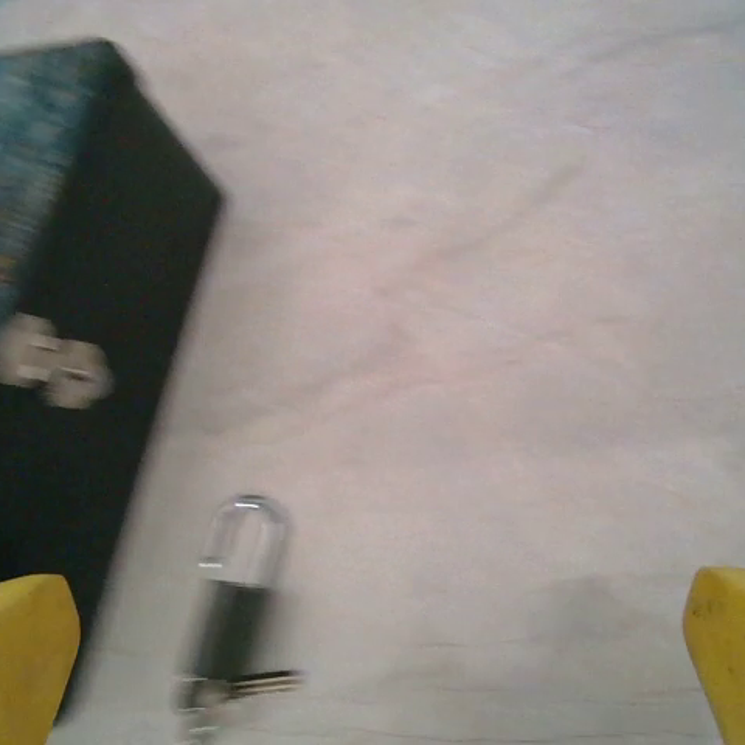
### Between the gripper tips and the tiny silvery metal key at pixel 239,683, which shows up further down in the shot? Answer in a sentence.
In the shot, the tiny silvery metal key at pixel 239,683 appears further down.

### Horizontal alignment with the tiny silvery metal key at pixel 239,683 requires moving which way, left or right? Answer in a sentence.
Relative to the end effector, the tiny silvery metal key at pixel 239,683 falls on the left.

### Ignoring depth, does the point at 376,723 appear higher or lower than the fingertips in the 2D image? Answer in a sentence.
In the 2D image, the point at 376,723 appears lower than the fingertips.

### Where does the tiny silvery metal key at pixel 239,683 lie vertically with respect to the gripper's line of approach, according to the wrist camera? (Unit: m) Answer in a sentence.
In the wrist camera image, the vertical offset of the tiny silvery metal key at pixel 239,683 from the gripper's pointing line is 0.110 m down.

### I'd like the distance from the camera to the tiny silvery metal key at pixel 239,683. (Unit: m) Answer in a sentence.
Along the camera's viewing axis, the tiny silvery metal key at pixel 239,683 is 0.203 m out.

